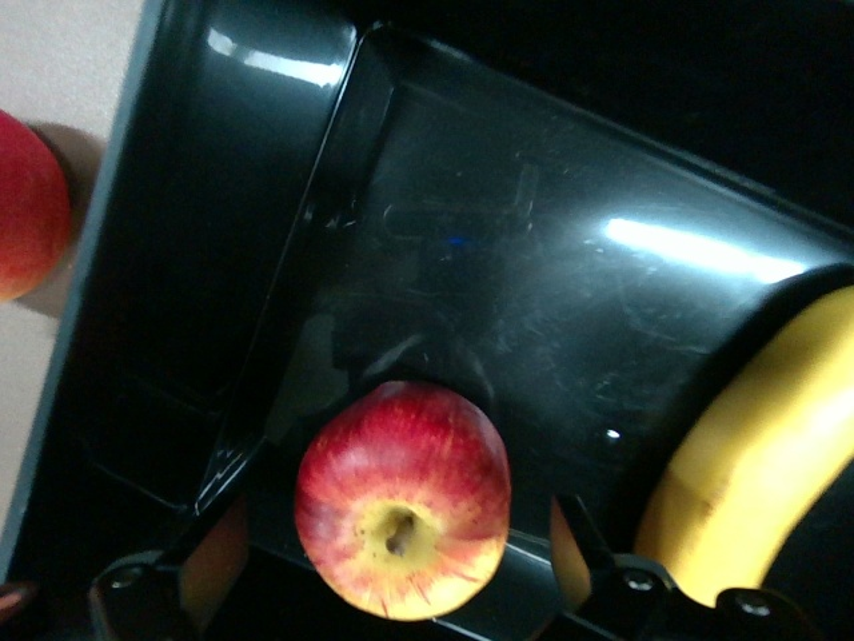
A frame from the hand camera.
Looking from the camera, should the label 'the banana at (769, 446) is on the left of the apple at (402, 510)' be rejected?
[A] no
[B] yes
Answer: B
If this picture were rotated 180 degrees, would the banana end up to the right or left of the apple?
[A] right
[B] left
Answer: B
